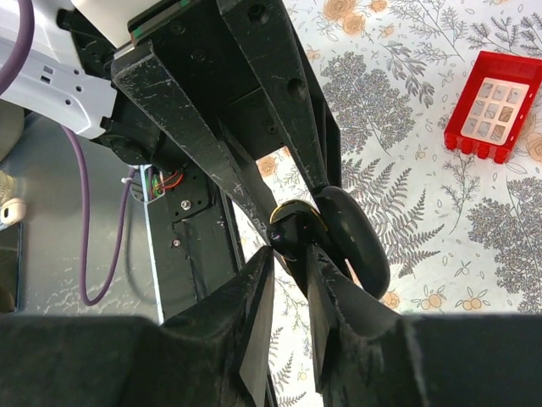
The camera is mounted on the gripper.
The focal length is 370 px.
the red box seen at (506, 76) along-axis distance ahead of gripper: 267 millimetres.
